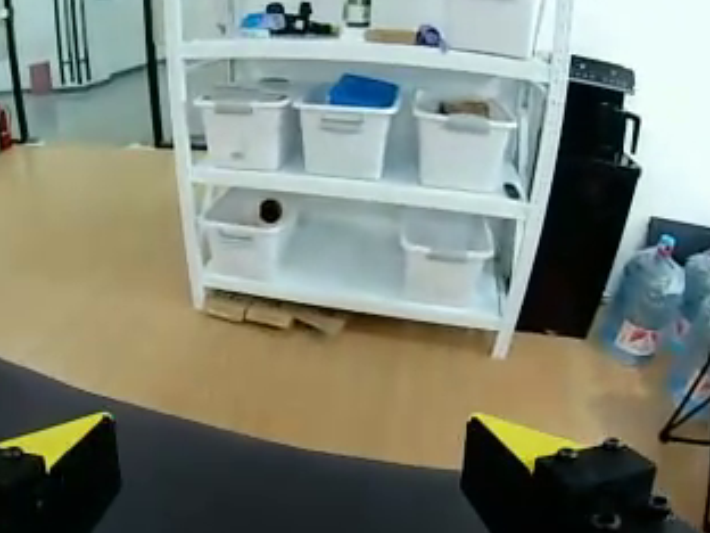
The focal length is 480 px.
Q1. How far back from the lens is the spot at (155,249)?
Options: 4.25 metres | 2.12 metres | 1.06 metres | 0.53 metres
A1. 2.12 metres

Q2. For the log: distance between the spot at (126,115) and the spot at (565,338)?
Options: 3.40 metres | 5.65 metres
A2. 3.40 metres

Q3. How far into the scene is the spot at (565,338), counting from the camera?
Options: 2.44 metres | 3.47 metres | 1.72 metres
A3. 1.72 metres

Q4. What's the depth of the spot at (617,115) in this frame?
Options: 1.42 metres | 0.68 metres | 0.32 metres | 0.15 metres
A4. 1.42 metres

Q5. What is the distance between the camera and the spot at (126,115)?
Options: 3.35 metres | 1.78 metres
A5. 3.35 metres

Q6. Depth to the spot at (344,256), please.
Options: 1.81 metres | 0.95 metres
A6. 1.81 metres

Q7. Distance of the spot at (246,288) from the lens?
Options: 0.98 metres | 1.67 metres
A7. 1.67 metres

